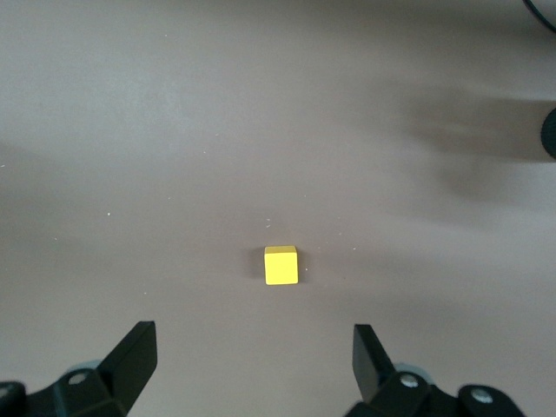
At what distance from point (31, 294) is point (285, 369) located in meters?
0.462

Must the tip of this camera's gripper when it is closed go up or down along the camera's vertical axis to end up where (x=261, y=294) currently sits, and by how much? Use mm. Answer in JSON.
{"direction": "down", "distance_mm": 86}

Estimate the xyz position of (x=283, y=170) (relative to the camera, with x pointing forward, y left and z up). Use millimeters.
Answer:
(551, -6, 64)

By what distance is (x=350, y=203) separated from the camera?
1.823ft

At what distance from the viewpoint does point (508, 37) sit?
52.3 cm

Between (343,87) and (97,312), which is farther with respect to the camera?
(97,312)

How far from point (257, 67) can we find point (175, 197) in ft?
0.816

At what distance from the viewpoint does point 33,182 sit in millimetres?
556

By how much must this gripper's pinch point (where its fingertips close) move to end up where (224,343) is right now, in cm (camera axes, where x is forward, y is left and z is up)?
(42.3, 8.6, -17.4)

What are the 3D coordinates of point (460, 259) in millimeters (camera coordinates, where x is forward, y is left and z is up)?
(565, -305, -84)

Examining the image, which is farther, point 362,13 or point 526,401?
point 526,401

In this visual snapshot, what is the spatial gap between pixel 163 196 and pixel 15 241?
270 millimetres

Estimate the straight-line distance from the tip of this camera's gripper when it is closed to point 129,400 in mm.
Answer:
62

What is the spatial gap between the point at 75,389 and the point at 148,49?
550 millimetres

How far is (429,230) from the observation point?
559 mm

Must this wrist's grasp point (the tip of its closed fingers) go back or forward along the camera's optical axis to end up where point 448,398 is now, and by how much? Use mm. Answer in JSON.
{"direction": "back", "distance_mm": 60}

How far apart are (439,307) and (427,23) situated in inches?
18.37

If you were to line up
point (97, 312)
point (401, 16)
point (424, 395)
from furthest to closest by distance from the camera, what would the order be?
point (97, 312) > point (401, 16) > point (424, 395)

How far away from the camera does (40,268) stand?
1.881 feet

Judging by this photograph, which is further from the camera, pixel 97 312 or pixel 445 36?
pixel 97 312

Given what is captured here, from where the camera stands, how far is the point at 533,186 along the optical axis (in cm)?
54.9

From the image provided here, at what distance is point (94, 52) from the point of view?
0.532 m

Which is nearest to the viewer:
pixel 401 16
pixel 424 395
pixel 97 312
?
pixel 424 395

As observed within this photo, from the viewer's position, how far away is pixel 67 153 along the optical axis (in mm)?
551

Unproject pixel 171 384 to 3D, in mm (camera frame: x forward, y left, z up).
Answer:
(596, 194, -312)

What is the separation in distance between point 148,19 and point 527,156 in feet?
2.125

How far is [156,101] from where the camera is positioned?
539 millimetres
